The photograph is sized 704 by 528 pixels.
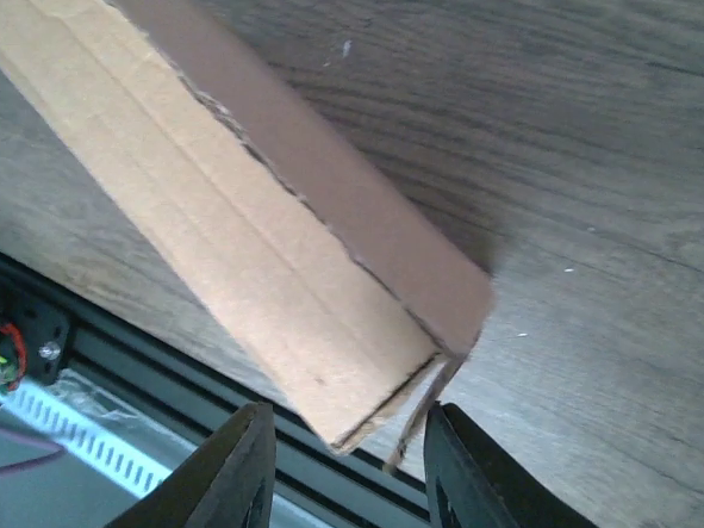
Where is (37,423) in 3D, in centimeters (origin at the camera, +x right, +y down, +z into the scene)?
(-29.2, 14.8, 42.1)

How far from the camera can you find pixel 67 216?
40.5 centimetres

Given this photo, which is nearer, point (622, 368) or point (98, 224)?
point (622, 368)

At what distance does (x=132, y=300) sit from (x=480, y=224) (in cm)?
28.7

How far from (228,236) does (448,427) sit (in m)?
0.106

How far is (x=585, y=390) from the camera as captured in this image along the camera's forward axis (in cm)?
29.0

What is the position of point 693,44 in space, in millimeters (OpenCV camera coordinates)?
(196, -126, 268)

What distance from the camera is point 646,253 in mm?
278

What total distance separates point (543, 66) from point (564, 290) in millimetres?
141

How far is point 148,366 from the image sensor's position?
0.387 metres

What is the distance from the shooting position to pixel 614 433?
286 mm

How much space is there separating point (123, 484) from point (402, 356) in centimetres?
36.6

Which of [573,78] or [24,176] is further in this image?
[24,176]

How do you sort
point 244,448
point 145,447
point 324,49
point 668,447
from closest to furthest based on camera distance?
point 244,448, point 668,447, point 324,49, point 145,447

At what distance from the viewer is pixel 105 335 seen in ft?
1.323

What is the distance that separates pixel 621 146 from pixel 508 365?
0.151 meters

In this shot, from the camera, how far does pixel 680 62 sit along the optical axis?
0.270 metres

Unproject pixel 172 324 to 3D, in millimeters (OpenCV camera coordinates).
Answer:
(-147, 50, 377)

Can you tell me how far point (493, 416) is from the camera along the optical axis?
30.6 cm

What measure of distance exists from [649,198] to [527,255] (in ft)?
0.250

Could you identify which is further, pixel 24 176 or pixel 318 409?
pixel 24 176

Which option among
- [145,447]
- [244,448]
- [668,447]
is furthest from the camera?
[145,447]

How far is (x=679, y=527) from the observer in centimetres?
27.8
